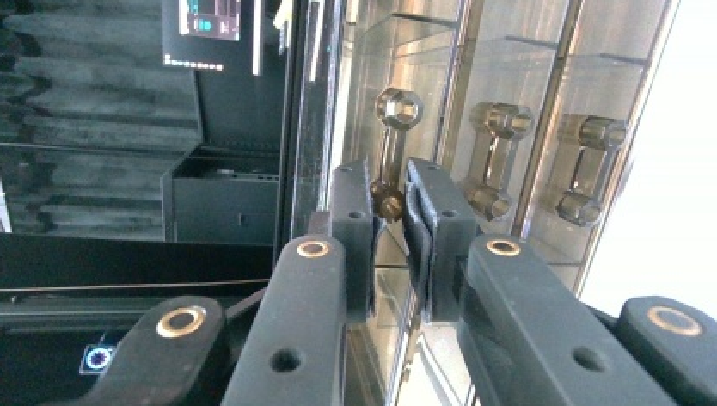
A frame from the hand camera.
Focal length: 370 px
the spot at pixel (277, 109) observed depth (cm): 155.1
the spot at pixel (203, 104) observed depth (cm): 153.1
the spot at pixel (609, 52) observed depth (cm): 12.0
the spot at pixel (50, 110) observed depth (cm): 168.7
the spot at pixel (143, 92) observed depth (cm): 170.5
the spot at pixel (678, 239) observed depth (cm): 11.3
